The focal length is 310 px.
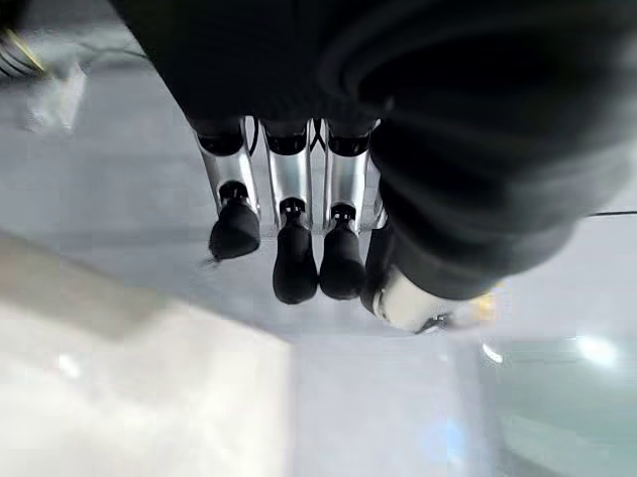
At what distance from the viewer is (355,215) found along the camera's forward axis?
145 millimetres

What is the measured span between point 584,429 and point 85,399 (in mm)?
643

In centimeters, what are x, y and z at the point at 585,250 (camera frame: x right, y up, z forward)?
(46.6, -2.2, 54.5)

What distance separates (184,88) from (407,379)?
513 mm

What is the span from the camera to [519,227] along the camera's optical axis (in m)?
0.070

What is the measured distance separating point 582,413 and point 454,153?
0.624 metres

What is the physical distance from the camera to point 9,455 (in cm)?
9.0

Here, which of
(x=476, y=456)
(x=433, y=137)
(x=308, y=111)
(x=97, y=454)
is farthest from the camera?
(x=476, y=456)

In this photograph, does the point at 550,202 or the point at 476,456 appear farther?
the point at 476,456

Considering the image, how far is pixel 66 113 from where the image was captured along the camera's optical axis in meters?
0.648

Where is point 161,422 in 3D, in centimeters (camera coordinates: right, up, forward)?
(-8.2, -9.5, 15.9)

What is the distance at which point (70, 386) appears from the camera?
114 millimetres

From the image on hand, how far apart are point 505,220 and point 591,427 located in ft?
2.024

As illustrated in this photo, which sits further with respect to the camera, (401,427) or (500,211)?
(401,427)

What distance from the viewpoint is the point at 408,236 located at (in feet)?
0.285

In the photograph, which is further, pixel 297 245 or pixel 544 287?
pixel 544 287

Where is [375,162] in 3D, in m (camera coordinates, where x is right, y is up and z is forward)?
(0.015, 0.020, 0.086)

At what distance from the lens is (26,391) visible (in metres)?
0.099

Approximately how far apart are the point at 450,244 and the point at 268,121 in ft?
0.261

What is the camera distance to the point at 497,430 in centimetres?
45.9

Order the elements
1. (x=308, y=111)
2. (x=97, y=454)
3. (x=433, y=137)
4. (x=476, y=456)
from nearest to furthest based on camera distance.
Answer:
(x=433, y=137)
(x=308, y=111)
(x=97, y=454)
(x=476, y=456)

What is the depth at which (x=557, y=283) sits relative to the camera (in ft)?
1.737

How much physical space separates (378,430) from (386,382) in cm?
6.9
